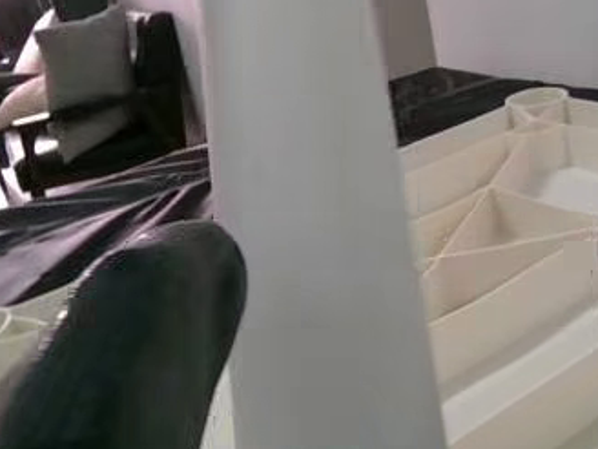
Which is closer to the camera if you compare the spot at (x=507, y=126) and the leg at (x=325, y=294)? The leg at (x=325, y=294) is nearer.
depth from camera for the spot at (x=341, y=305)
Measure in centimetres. The spot at (x=341, y=305) sits about 12.3 cm away.
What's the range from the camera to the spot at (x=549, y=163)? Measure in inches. I'd estimate 21.5 in.
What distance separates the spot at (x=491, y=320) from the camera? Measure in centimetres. Maybe 34.3 cm.
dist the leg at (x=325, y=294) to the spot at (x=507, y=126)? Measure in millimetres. My estimate is 508 mm.
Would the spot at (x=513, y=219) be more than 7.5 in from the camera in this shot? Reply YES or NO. YES
